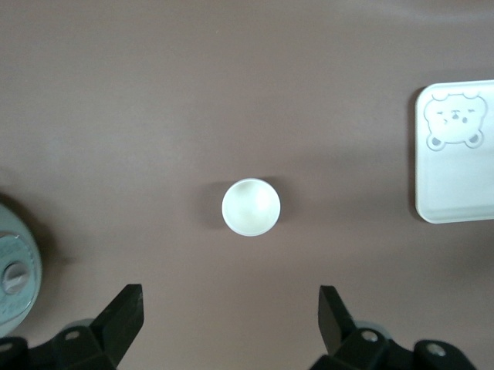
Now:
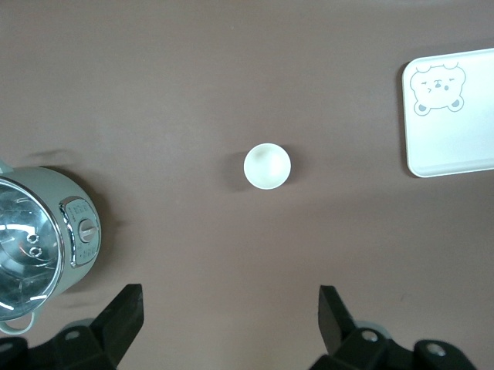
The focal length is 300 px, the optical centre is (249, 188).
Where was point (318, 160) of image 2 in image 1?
[312, 196]
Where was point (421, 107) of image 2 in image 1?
[434, 141]
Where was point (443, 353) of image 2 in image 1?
on the gripper
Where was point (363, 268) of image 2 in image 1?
hidden
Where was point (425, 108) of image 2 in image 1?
[440, 142]
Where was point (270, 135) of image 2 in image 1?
[257, 164]
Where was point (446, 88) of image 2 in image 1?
[464, 120]
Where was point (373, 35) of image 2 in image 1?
[384, 53]
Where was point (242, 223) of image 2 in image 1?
[218, 266]
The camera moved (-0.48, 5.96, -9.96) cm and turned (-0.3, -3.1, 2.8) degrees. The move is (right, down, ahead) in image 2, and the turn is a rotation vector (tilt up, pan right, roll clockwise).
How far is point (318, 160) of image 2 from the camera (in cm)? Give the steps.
In image 1: (312, 196)
Lens distortion: small
With the camera's turn undone = (312, 196) rotated by (0.3, 3.1, -2.8) degrees = (329, 191)
Disparity in y = 191 - 160 = 31 px
Pixels from centre = 191 - 188 = 3 px
Depth = (focal length × move down - pixels from centre × move ahead) / disparity = (300 × 5.96 - 3 × (-9.96)) / 31 = (1788 - (-29.88)) / 31 = 1817.88 / 31 = 58.6 cm
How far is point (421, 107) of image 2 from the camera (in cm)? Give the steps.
In image 1: (434, 141)
Lens distortion: small
With the camera's turn undone = (434, 141) rotated by (0.3, 3.1, -2.8) degrees = (455, 128)
Disparity in x = 455 - 421 = 34 px
Pixels from centre = 455 - 249 = 206 px
Depth = (focal length × move right - pixels from centre × move ahead) / disparity = (300 × (-0.48) - 206 × (-9.96)) / 34 = (-144 - (-2051.76)) / 34 = 1907.76 / 34 = 56.1 cm
